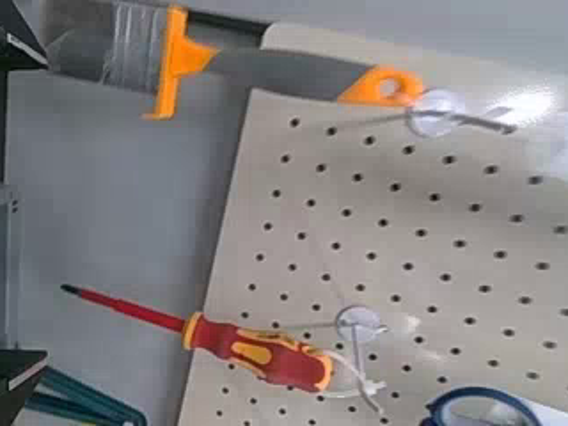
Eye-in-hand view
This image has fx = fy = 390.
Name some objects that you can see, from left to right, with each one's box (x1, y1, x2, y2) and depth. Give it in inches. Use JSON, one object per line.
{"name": "orange gray scraper", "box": [44, 2, 424, 119], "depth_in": 8.8}
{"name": "red yellow screwdriver", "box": [62, 284, 334, 392], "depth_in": 9.5}
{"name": "blue tape roll", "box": [421, 387, 541, 426], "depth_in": 8.9}

